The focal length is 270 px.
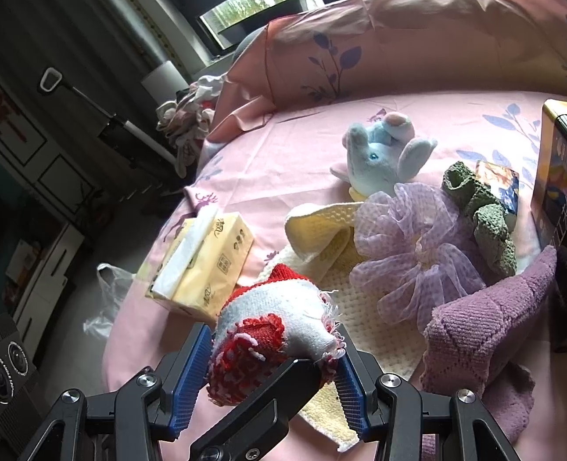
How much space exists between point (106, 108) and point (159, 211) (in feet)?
2.449

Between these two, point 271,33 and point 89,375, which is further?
point 89,375

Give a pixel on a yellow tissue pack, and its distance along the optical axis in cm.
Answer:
(204, 260), 27.2 cm

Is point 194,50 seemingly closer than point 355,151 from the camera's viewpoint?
No

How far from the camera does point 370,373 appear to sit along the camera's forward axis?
0.078 metres

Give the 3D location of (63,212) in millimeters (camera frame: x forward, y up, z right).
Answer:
(1671, 202, -1774)

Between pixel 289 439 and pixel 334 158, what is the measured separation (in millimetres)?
344

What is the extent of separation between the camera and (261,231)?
1.124 ft

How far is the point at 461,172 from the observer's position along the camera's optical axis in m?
0.180

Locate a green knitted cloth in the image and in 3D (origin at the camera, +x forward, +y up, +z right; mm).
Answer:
(485, 217), at (146, 13, 136)

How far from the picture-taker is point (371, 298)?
0.697 ft

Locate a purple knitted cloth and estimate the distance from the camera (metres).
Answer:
(489, 332), 0.108 metres

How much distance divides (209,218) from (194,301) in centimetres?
10.0

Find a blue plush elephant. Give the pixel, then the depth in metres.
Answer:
(380,155), 0.251 metres

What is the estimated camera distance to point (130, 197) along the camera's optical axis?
6.511ft

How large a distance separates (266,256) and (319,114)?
0.322 metres

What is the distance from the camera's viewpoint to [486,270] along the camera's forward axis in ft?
0.505

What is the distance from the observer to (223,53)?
3.791 feet

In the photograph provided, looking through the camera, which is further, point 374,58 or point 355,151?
point 374,58

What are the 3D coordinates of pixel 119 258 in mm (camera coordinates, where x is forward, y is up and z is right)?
(1417, -150, -988)

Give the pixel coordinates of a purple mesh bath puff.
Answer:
(414, 247)

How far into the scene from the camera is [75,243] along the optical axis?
1.588 metres
